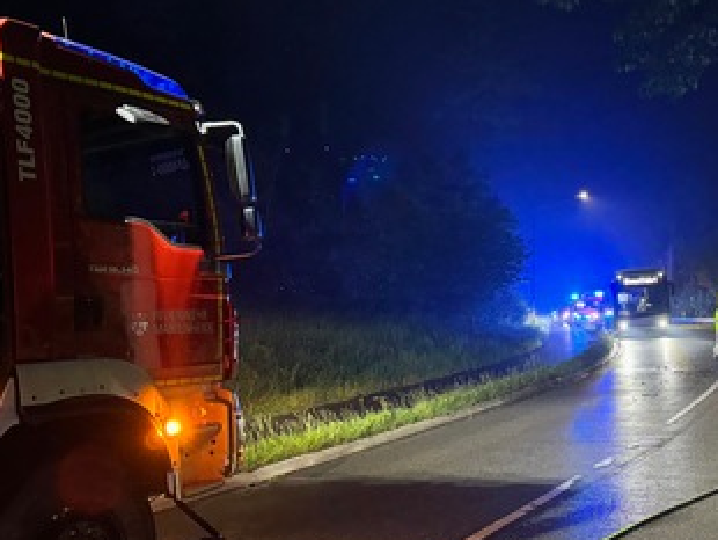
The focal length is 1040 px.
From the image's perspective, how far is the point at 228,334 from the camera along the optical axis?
656 cm

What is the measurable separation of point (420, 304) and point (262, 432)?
20534mm

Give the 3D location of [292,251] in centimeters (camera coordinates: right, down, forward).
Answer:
(-205, -60, 3332)

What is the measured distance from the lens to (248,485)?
9.93m

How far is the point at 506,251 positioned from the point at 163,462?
93.9 ft

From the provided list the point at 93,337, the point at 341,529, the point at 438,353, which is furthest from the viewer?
the point at 438,353

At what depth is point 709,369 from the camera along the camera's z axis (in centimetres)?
2120

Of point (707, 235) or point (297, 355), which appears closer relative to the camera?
point (297, 355)

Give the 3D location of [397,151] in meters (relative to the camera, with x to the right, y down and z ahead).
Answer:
(1.28, -3.91, 34.31)

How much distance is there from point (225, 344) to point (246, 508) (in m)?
2.81

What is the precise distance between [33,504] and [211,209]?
2105 millimetres

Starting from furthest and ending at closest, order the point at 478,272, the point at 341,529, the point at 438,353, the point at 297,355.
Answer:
the point at 478,272, the point at 438,353, the point at 297,355, the point at 341,529

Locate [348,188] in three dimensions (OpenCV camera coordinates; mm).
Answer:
(-316, -2677, 34371)

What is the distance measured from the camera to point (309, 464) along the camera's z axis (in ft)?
36.2

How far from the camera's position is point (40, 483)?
198 inches

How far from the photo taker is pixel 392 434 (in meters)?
13.1

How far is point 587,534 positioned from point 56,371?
4.10 meters

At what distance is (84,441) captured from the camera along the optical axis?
5293 mm

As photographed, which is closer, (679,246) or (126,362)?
(126,362)

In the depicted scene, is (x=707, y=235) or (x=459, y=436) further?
(x=707, y=235)

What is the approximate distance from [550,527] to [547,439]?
4629 millimetres

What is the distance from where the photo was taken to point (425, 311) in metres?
32.9

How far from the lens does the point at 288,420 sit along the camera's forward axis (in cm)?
1365
